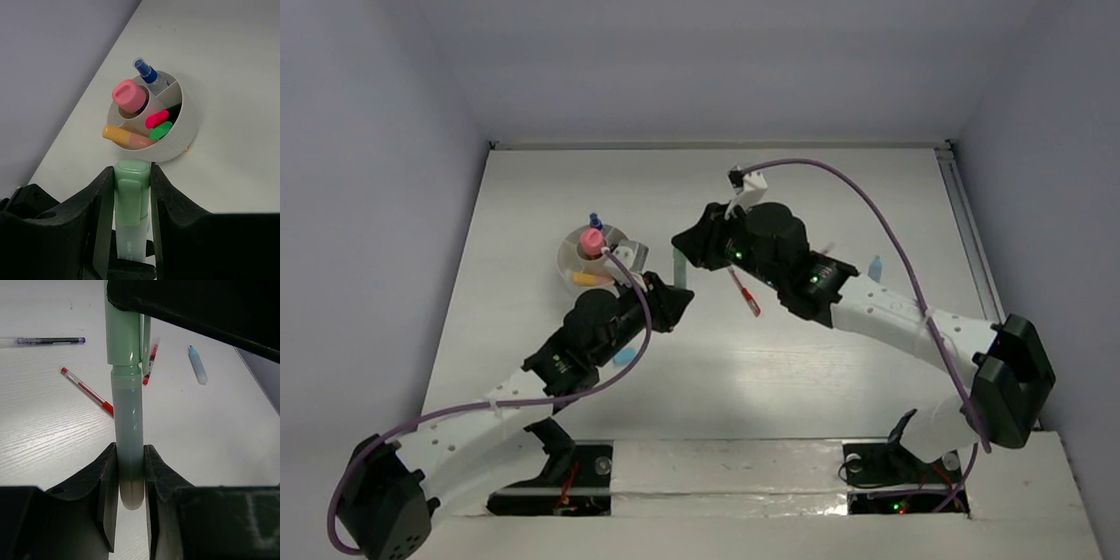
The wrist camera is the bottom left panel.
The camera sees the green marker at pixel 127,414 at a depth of 10 cm.
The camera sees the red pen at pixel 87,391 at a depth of 36 cm.
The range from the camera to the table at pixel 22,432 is 29 cm.
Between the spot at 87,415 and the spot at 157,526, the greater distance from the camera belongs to the spot at 87,415.
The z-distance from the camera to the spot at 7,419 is 29 cm.
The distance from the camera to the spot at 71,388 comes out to 35 cm.
